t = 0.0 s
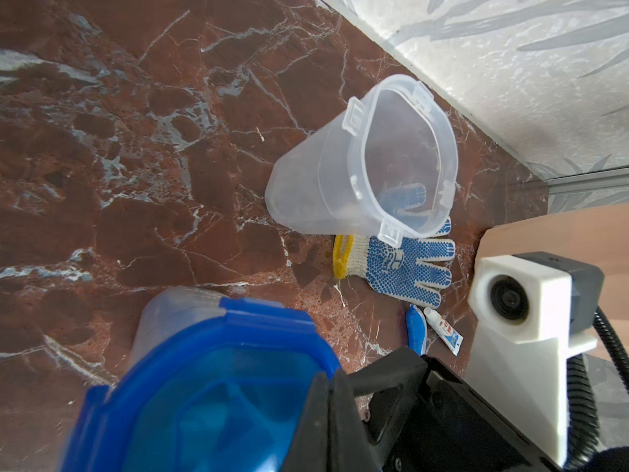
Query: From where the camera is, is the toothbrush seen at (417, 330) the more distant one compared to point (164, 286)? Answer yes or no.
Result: Yes.
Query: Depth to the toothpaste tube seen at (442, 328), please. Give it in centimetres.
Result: 35.5
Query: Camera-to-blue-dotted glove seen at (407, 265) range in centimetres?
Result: 33.0
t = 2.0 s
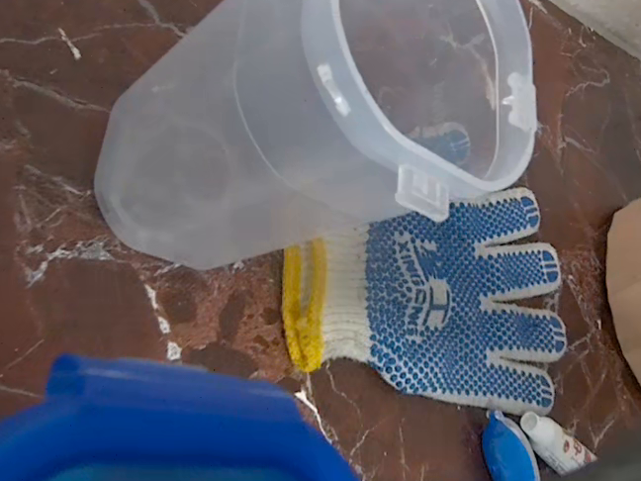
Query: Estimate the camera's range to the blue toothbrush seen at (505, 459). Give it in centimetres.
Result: 34.7
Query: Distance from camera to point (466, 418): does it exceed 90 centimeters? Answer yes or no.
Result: No.
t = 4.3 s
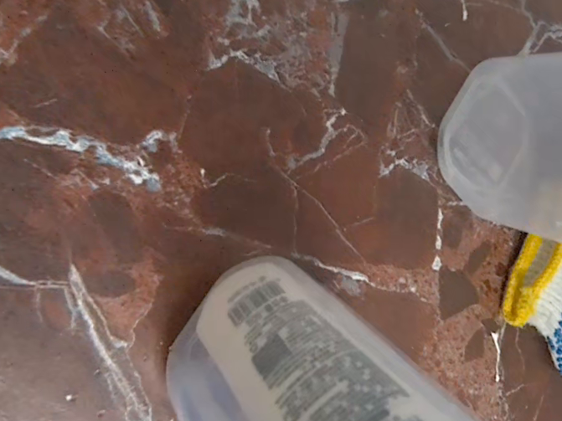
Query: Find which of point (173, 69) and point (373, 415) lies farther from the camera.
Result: point (173, 69)
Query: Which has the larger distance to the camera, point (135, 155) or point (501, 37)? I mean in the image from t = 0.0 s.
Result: point (501, 37)
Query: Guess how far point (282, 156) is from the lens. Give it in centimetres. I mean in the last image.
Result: 22.1
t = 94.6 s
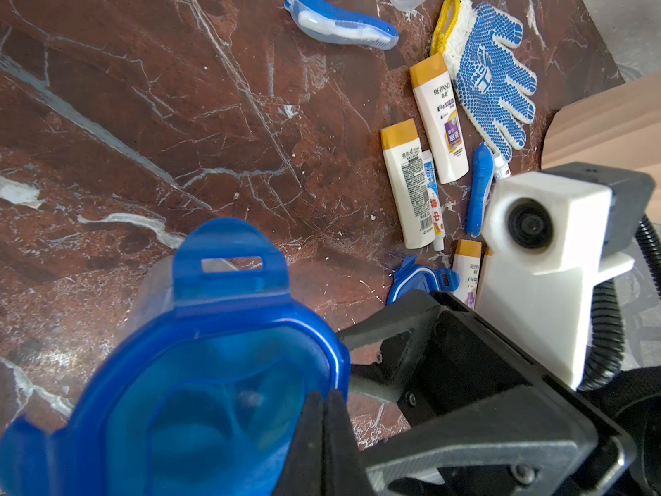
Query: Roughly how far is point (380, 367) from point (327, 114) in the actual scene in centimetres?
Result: 19.6
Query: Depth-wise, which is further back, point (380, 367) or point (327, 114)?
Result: point (327, 114)
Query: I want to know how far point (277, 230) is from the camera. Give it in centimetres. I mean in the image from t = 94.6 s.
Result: 23.5
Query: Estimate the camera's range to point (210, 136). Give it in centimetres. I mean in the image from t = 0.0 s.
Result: 22.0
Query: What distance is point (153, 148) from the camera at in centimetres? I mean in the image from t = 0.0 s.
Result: 20.0
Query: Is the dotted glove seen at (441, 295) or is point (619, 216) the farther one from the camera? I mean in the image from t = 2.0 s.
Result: point (619, 216)
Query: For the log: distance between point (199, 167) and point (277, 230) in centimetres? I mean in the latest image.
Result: 7.4
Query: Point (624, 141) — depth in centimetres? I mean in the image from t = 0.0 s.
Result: 47.3
